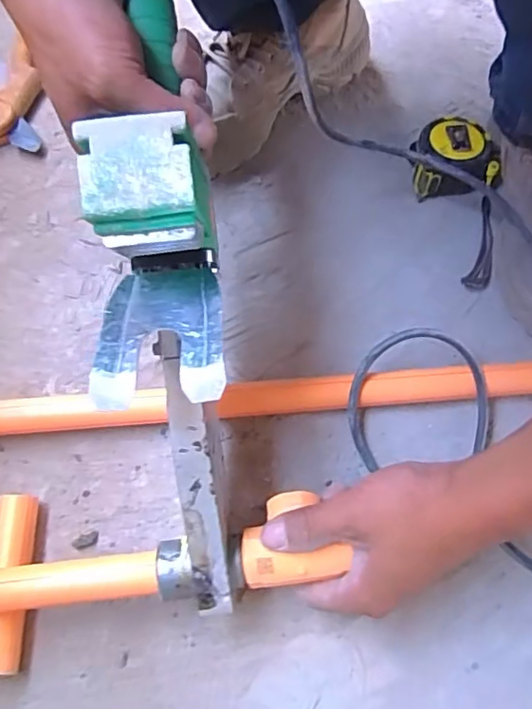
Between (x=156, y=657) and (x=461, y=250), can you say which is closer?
(x=156, y=657)

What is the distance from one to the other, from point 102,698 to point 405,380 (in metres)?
0.299

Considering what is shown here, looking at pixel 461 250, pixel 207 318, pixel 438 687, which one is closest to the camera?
pixel 207 318

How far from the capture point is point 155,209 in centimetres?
25.8

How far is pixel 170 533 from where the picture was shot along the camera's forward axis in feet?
1.323

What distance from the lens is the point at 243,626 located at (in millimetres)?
373

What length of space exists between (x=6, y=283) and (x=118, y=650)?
12.12 inches

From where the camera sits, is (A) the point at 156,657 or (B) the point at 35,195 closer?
(A) the point at 156,657

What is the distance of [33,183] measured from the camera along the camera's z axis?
1.783 feet

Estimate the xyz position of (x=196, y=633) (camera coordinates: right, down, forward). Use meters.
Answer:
(-0.044, 0.179, 0.370)

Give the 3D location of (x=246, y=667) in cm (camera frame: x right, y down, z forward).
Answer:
(-1.2, 19.8, 36.3)

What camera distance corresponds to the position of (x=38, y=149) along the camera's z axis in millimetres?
561

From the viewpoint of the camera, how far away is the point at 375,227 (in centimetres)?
52.8

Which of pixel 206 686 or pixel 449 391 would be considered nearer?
pixel 206 686

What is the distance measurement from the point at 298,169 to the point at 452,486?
1.180ft

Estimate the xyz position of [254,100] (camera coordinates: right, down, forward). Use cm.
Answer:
(-1.0, -22.9, 51.4)

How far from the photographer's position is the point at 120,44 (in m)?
0.291

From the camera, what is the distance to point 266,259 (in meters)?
0.500

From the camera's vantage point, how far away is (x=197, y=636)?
370 millimetres

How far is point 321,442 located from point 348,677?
15.4cm

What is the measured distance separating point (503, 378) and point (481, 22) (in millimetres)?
456

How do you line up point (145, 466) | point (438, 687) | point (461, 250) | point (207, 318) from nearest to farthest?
point (207, 318), point (438, 687), point (145, 466), point (461, 250)

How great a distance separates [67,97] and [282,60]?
264 millimetres
